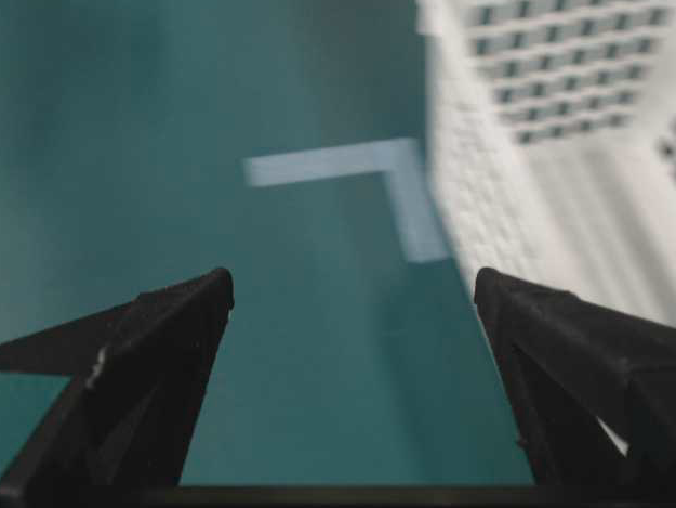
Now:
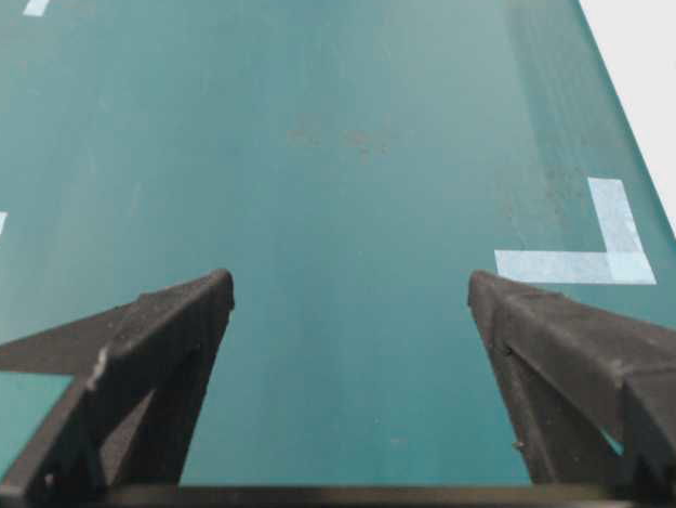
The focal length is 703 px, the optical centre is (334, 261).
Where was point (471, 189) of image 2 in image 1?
out of view
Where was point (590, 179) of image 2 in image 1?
out of view
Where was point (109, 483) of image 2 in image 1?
on the gripper
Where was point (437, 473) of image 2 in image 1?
out of view
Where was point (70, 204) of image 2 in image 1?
out of view
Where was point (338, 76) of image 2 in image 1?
out of view
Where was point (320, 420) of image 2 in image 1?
out of view
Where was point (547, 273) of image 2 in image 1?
out of view
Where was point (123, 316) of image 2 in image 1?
on the gripper
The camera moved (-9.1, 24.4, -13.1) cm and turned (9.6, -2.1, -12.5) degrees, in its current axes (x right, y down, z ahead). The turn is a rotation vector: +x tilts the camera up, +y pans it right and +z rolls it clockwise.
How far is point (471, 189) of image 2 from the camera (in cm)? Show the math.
Same point in image 1: out of view, so can't triangulate
Estimated depth: about 34.8 cm
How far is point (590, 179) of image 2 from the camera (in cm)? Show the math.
Same point in image 1: out of view, so can't triangulate
Estimated depth: about 36.0 cm
